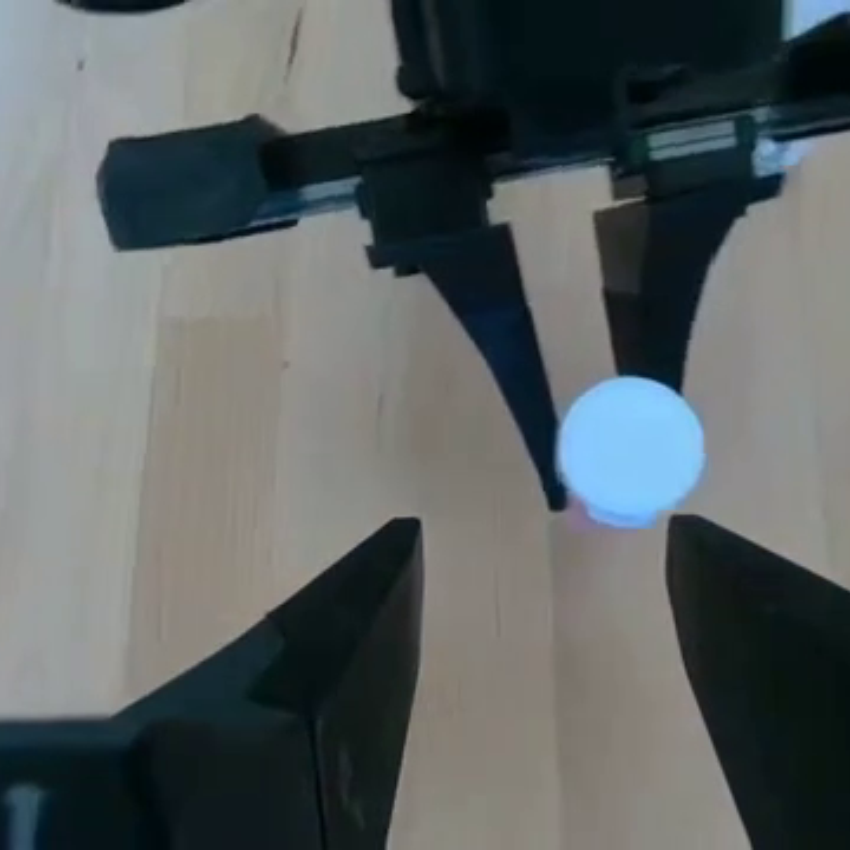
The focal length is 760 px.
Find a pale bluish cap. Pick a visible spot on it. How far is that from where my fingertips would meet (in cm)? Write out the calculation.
Where the fingertips would meet: pixel (560, 548), depth ≈ 10.9 cm
Pale bluish cap: pixel (631, 449), depth ≈ 13.7 cm
Ahead = object depth - fingertip depth = 13.7 - 10.9 = 2.8 cm
Right of the fingertips ≈ 1.6 cm
Down from the fingertips ≈ -1.3 cm
Total distance = sqrt(ahead^2 + right^2 + down^2) = sqrt(2.8^2 + 1.6^2 + (-1.3)^2) = 3.5 cm
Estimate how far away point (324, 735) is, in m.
0.06
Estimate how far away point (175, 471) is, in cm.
26.5
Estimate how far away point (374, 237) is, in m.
0.15
